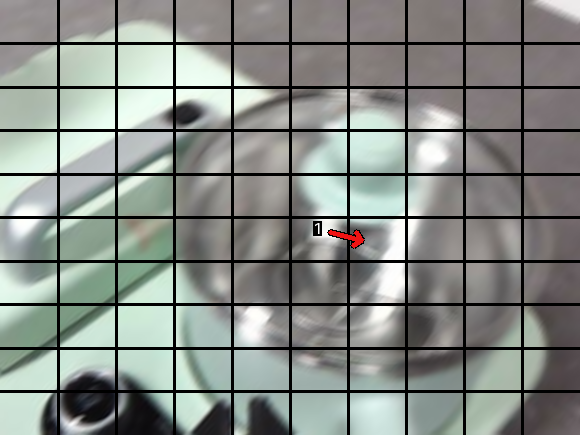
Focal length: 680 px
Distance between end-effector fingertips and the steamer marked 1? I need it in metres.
0.194 meters
